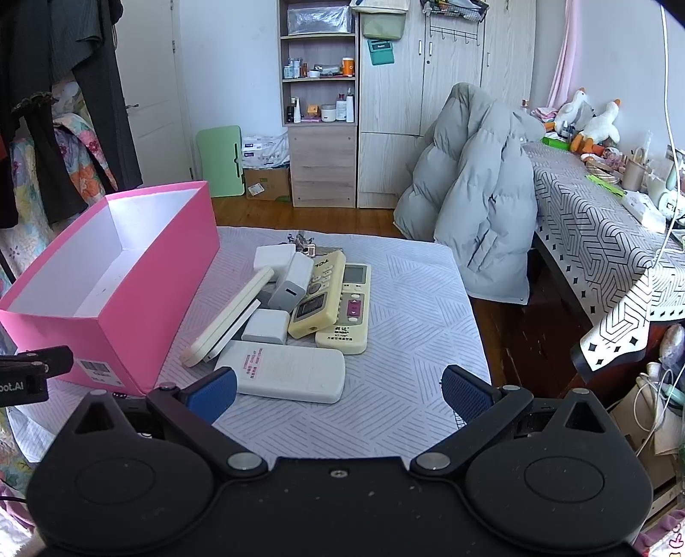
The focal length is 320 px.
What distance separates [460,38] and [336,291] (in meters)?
1.925

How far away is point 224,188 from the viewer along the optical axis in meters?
2.374

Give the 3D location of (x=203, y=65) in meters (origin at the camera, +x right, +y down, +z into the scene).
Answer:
(-1.008, -1.687, 1.712)

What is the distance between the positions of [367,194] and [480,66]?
117.1 centimetres

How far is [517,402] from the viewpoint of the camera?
7.5 cm

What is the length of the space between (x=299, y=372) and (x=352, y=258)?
225 mm

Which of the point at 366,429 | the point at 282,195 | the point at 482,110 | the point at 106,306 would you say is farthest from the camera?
the point at 282,195

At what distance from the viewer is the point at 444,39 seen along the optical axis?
1.337 m

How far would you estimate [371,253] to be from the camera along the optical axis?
482 millimetres

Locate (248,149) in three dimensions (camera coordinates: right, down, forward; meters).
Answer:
(-0.654, -1.039, 2.027)

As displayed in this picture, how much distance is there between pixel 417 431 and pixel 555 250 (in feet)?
2.343

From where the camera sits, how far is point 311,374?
0.970 ft

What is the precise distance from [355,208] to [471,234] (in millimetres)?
1460

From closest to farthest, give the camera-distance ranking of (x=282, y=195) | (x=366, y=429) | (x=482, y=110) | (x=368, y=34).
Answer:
(x=366, y=429), (x=482, y=110), (x=368, y=34), (x=282, y=195)

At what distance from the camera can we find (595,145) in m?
0.910

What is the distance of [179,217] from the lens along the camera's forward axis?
337 millimetres

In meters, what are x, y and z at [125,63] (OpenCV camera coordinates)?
(-1.238, -1.336, 1.125)

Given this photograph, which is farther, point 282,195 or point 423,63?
point 282,195

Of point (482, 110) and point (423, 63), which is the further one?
point (423, 63)

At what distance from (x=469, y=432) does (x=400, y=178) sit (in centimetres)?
212.9

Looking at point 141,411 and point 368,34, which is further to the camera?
point 368,34

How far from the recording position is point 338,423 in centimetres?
27.3

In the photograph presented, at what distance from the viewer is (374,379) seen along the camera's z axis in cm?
31.3
